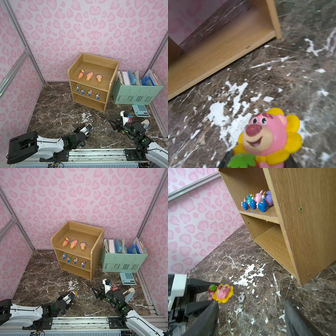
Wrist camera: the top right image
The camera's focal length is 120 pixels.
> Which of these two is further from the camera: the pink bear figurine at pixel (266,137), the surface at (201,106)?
The surface at (201,106)
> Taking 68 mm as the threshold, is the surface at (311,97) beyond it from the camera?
Yes
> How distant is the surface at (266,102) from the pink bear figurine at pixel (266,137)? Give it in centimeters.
10.3 cm
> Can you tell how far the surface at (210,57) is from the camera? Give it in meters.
0.290 m
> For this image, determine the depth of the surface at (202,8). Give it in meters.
0.539 m
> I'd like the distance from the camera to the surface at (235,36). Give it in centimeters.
29.0 cm
